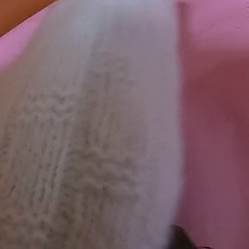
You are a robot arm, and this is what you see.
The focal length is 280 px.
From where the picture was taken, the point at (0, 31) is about 398 mm away.
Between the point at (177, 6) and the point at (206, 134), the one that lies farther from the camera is the point at (177, 6).
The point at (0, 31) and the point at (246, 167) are 409 mm apart.
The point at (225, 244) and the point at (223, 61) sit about 120 mm from each other.
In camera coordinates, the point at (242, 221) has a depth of 121 mm.
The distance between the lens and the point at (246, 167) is 136 mm.
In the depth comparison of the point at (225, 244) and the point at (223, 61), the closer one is the point at (225, 244).
